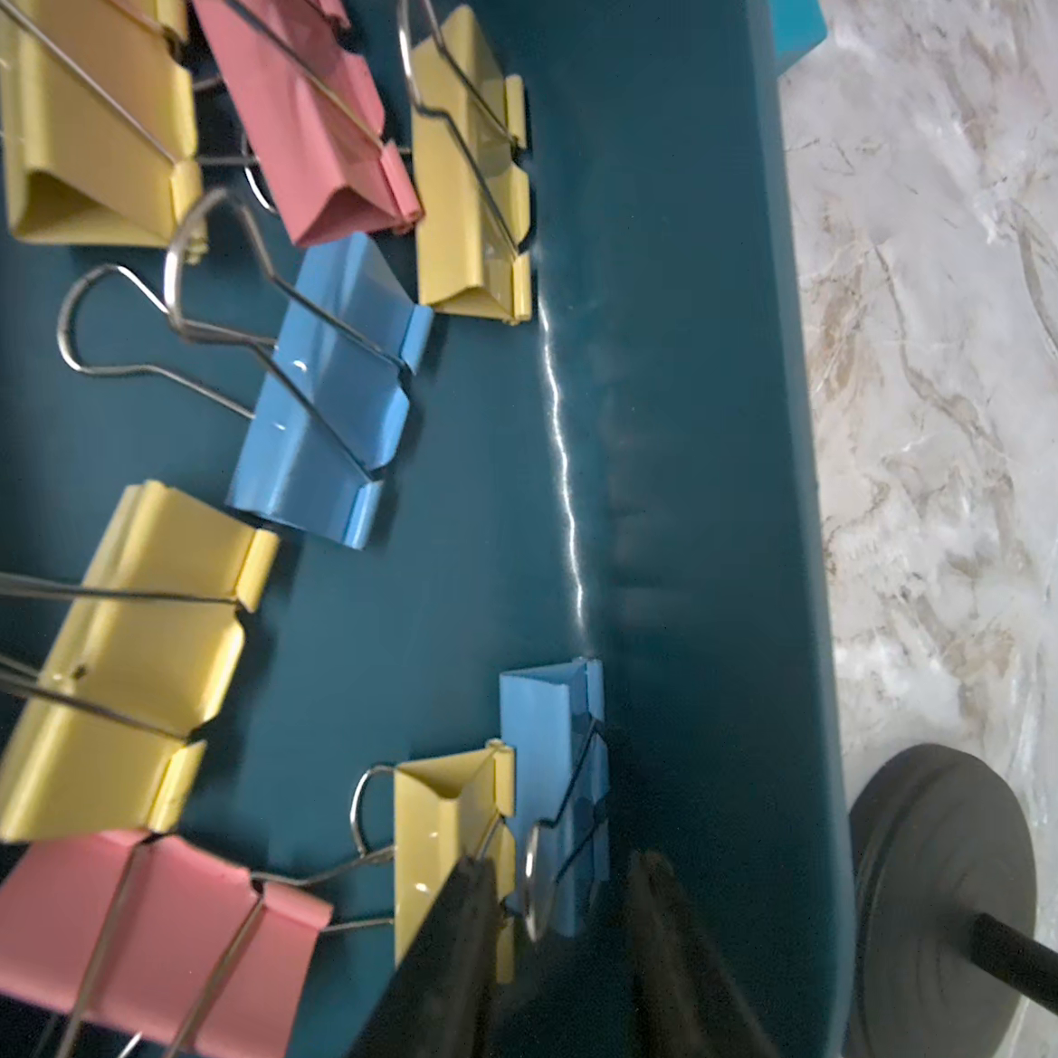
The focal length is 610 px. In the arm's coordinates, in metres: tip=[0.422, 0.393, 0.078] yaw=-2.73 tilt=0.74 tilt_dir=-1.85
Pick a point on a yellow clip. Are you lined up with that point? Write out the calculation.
Yellow clip: at (451, 817)
Where the gripper would land if lowered vertically: (481, 815)
Offset right in the image ≈ -0.009 m
Offset up in the image ≈ 0.003 m
Image right, in the arm's axes = (cos(yaw), sin(yaw)) = (cos(-2.73), sin(-2.73)) = (-0.916, -0.400)
Image up, in the arm's axes = (-sin(yaw), cos(yaw)) = (0.400, -0.916)
Move = offset right * image right + offset up * image up = -0.009 * (-0.916, -0.400) + 0.003 * (0.400, -0.916) = (0.009, 0.001) m
New position = tip + move = (0.422, 0.393) + (0.009, 0.001) = (0.431, 0.394) m
Length of the move = sqrt(0.009^2 + 0.001^2) = 0.009 m
Lined up (within 0.02 m)? 0.009 < 0.02, so yes
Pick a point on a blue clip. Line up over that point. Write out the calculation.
Blue clip: at (552, 741)
Where the gripper would land if lowered vertically: (481, 815)
Offset right in the image ≈ 0.017 m
Offset up in the image ≈ 0.012 m
Image right, in the arm's axes = (cos(yaw), sin(yaw)) = (cos(-2.73), sin(-2.73)) = (-0.916, -0.400)
Image up, in the arm's axes = (-sin(yaw), cos(yaw)) = (0.400, -0.916)
Move = offset right * image right + offset up * image up = 0.017 * (-0.916, -0.400) + 0.012 * (0.400, -0.916) = (-0.011, -0.018) m
New position = tip + move = (0.422, 0.393) + (-0.011, -0.018) = (0.411, 0.375) m
Length of the move = sqrt((-0.011)^2 + (-0.018)^2) = 0.021 m
Lined up already (within 0.02 m)? 0.021 >= 0.02, so no
